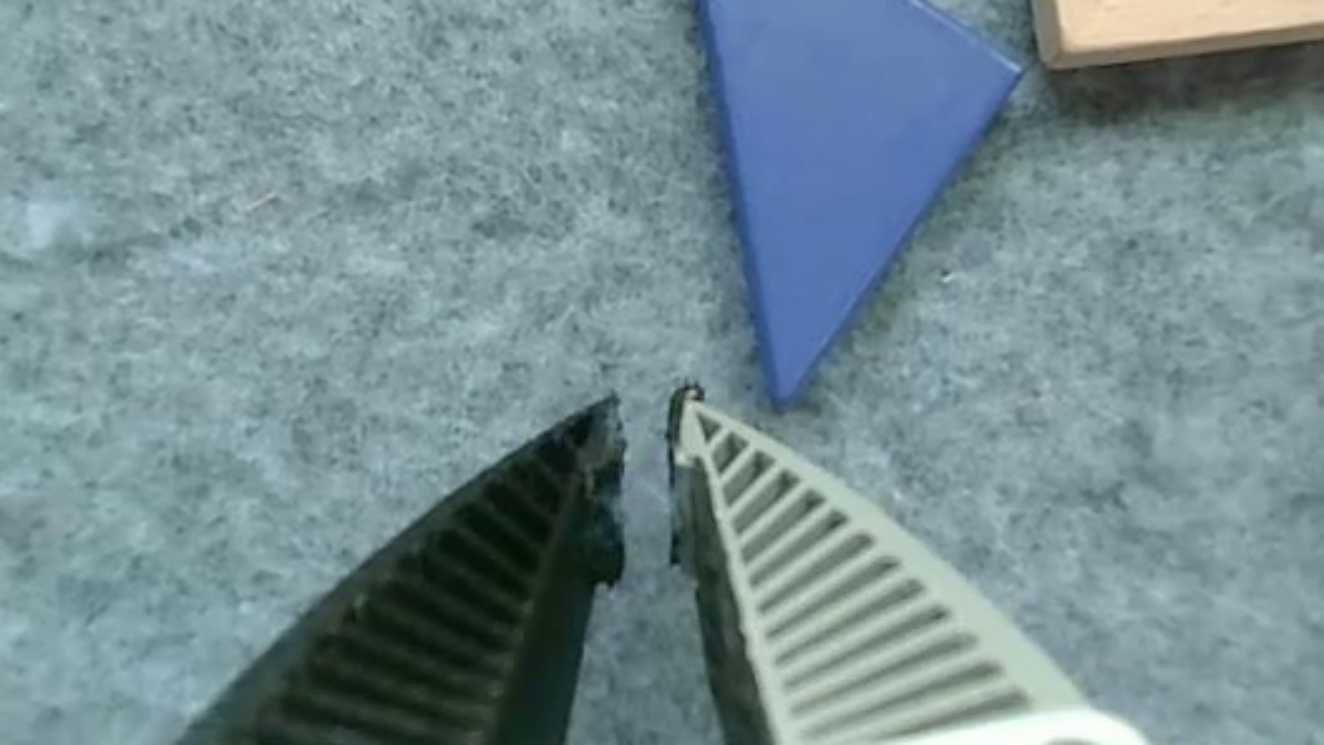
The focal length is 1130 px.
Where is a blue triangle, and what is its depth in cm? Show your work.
Pixel: (854, 91)
Edges: (722, 126), (1017, 73)
Size in pixels = √((1017 − 722)² + (126 − 73)²) = 300 px
Actual size ≈ 3.3 cm
Depth = focal length × actual size ÷ size in pixels = 1130 × 3.3 ÷ 300 = 12.4 cm
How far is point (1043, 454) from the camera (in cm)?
13.1
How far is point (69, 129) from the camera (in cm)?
13.9
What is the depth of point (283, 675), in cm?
8.6
